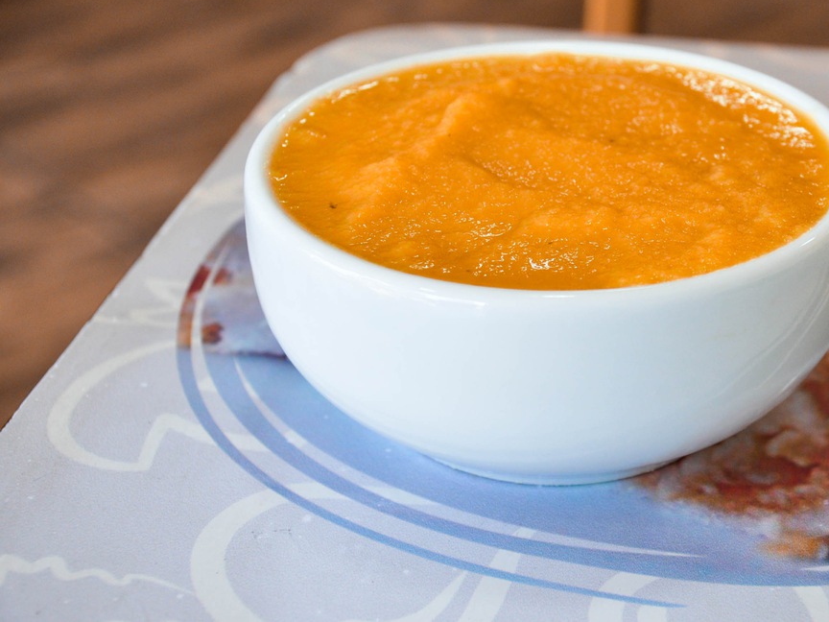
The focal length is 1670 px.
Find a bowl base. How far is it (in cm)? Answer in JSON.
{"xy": [552, 478], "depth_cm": 35.2}
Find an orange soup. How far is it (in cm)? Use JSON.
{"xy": [556, 169], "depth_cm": 36.6}
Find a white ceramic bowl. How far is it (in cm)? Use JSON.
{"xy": [557, 340], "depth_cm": 31.5}
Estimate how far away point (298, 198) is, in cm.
35.7
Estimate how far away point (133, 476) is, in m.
0.355
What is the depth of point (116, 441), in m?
0.366
